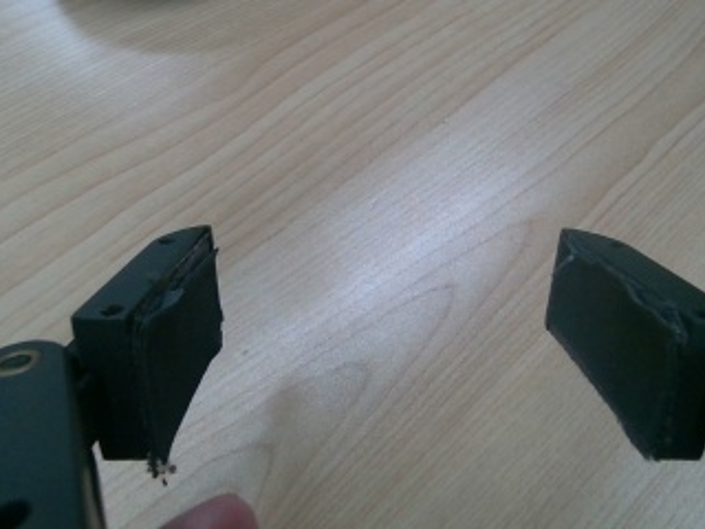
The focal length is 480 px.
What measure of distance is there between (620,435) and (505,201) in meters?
0.084

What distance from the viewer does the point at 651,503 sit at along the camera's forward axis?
129 mm

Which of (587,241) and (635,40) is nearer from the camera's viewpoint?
(587,241)

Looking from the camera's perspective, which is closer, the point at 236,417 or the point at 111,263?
the point at 236,417

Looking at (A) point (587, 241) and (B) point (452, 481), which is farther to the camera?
(B) point (452, 481)

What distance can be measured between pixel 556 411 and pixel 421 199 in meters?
0.083

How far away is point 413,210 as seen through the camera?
172 mm

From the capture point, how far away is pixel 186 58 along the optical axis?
20.6cm

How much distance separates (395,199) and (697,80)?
148 mm

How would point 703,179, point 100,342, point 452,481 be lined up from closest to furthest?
point 100,342, point 452,481, point 703,179

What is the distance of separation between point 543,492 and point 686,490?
4.0cm

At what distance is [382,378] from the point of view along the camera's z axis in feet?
0.473

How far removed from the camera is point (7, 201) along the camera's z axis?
17.1cm

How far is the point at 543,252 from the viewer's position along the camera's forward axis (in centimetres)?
16.4

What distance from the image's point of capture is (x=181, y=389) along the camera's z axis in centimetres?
8.7

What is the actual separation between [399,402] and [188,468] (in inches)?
2.46

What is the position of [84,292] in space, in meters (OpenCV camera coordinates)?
(-0.088, 0.009, 0.155)

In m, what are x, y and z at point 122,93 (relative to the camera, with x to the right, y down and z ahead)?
(-0.095, -0.070, 0.196)

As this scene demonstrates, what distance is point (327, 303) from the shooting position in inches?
6.09

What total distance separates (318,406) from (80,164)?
128 millimetres

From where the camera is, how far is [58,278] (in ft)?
0.516

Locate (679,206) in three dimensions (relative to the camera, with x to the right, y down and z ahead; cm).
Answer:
(12.1, -2.1, 17.4)

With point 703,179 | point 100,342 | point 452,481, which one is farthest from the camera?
point 703,179
